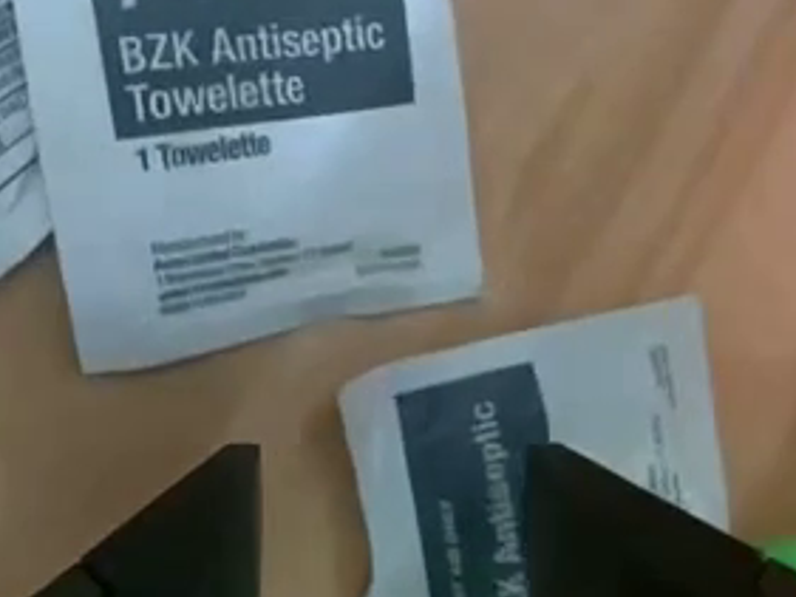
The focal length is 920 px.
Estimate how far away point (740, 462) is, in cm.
13.4
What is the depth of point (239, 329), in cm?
11.1
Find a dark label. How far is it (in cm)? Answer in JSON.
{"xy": [463, 490], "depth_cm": 12.0}
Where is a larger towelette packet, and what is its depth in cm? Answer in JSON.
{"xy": [242, 108], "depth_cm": 10.9}
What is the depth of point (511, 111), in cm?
12.2
